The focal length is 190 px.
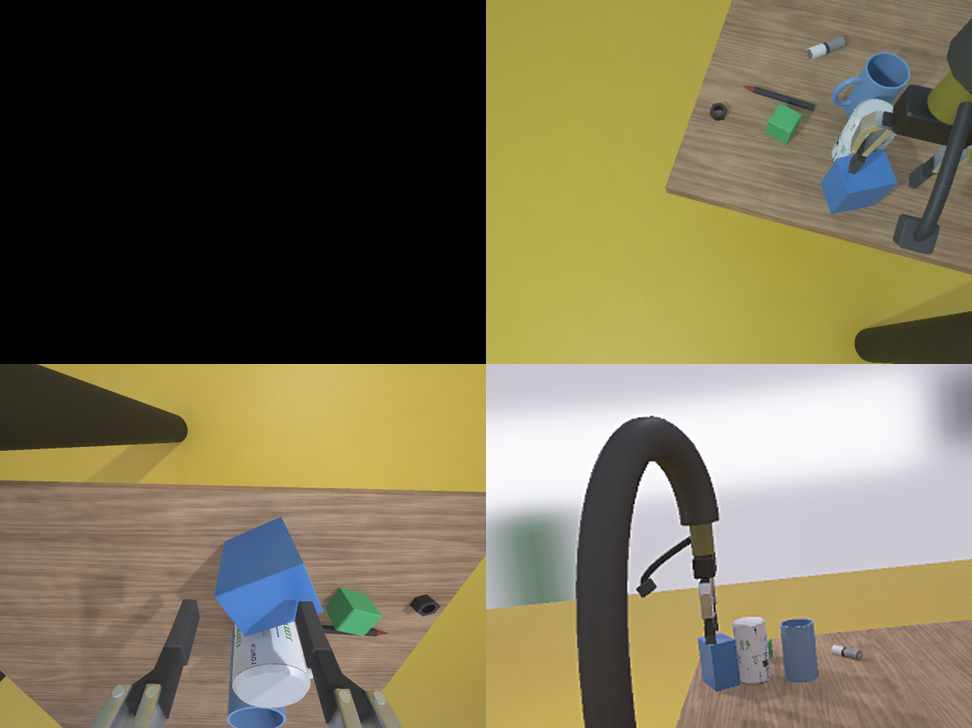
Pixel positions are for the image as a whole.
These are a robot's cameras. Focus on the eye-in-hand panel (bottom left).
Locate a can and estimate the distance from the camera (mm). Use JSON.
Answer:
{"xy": [270, 667], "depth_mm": 144}

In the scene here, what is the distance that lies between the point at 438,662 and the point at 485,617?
1.619ft

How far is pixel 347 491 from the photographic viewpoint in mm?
211

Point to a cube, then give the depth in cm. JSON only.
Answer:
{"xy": [352, 612], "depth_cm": 22.7}

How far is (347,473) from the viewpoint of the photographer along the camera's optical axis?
0.78 meters

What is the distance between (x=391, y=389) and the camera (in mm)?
650

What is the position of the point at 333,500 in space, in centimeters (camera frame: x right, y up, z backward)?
(9.6, 4.8, -20.2)

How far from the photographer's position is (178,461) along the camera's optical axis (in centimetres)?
76.6

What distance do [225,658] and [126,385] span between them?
890mm

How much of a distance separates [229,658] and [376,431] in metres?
0.90

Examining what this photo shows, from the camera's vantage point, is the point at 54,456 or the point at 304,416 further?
the point at 54,456

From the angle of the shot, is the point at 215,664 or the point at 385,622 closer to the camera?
the point at 385,622

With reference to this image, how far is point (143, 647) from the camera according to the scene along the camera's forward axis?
32.9cm

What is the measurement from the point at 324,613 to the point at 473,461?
1024 millimetres

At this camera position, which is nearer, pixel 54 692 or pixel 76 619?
pixel 76 619

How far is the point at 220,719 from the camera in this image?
0.47 meters

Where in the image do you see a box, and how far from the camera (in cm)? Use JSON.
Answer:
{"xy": [263, 579], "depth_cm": 13.7}

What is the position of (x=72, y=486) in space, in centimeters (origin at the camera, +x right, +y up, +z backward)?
(-18.3, 6.5, -20.5)

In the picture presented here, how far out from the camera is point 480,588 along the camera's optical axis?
1076 mm

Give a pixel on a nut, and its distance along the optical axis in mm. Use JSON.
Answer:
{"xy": [422, 602], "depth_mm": 258}

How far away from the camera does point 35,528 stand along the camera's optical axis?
22.0 cm
